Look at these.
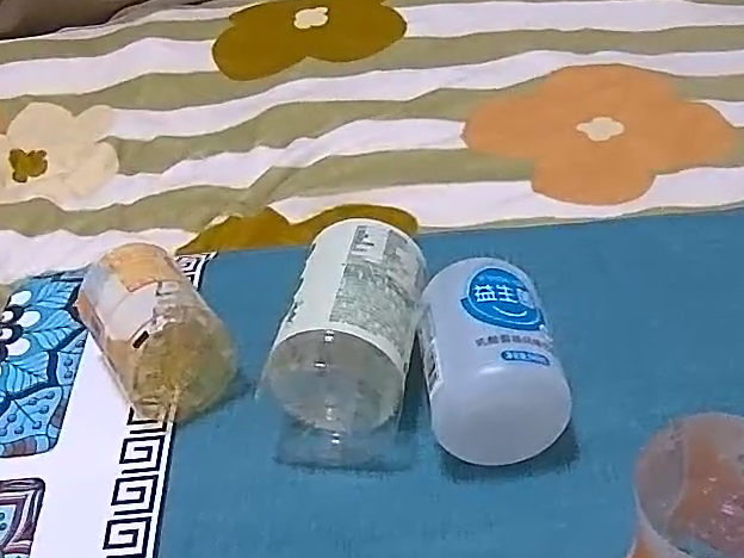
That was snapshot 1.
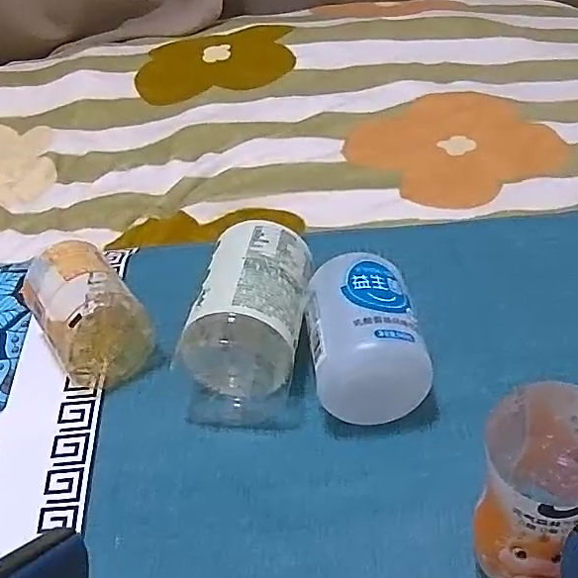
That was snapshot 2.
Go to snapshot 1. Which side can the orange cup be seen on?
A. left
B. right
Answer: B. right
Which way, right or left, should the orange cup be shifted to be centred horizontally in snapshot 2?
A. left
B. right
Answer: A. left
